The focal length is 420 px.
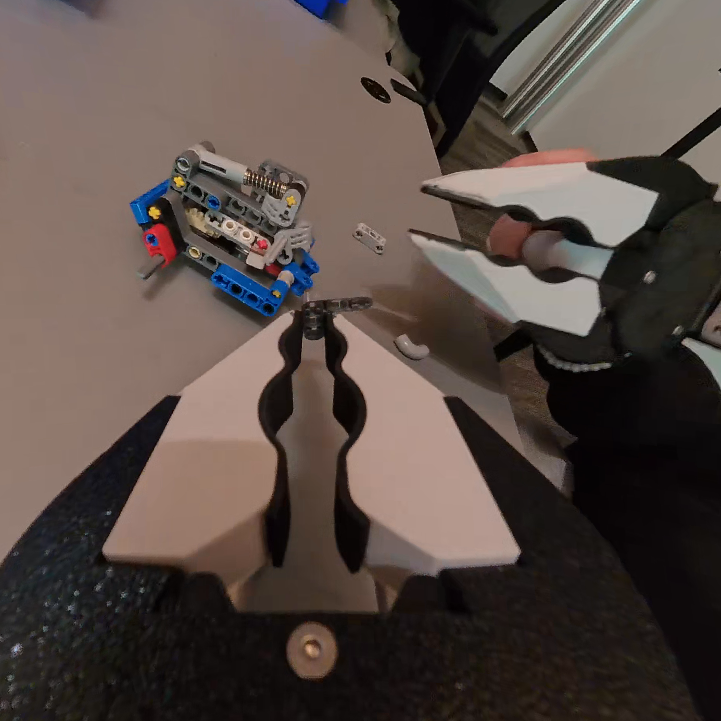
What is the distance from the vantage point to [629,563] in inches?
9.54

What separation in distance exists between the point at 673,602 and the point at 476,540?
0.715 ft

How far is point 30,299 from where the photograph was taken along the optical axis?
0.141m

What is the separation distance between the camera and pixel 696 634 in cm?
20.8

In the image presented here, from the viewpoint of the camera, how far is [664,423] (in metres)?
0.285

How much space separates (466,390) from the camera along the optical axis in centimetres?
26.2

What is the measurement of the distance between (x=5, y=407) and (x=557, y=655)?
0.154m

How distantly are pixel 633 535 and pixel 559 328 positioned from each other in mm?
136

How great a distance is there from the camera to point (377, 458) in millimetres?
82

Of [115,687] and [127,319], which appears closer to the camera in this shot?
[115,687]

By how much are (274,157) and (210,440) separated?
23.8 centimetres

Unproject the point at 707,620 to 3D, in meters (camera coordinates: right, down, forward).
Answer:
(0.154, 0.118, 0.210)

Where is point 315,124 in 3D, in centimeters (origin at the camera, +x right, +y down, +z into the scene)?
(-3.7, -18.1, 31.8)

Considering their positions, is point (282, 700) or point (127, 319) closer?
point (282, 700)

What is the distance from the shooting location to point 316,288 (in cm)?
23.0

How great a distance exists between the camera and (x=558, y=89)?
131.97 inches

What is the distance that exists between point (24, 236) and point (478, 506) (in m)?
0.184

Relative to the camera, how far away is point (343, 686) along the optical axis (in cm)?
4.7

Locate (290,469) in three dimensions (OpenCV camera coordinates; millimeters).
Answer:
(-30, 45, 169)

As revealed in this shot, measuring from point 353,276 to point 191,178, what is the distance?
0.111 m
